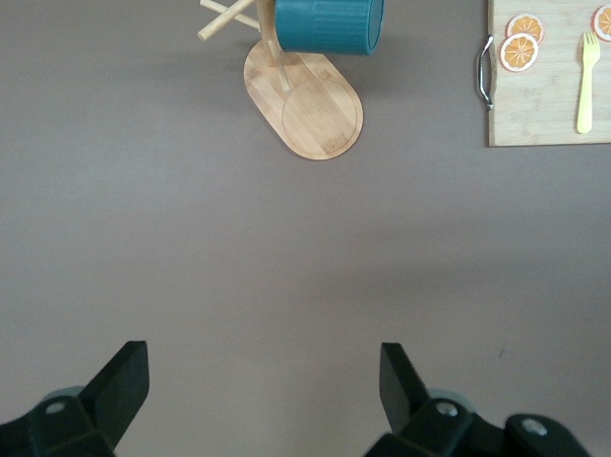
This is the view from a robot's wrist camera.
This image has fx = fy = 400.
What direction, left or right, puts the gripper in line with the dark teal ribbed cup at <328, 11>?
The dark teal ribbed cup at <328, 11>? right.
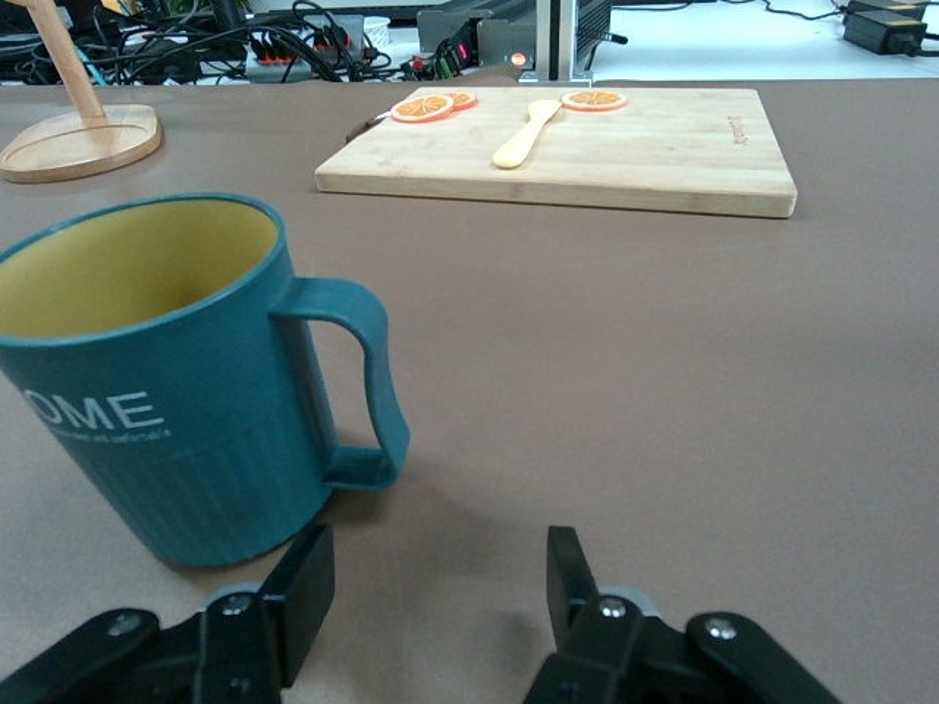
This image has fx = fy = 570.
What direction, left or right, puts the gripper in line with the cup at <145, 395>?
The cup at <145, 395>? left.
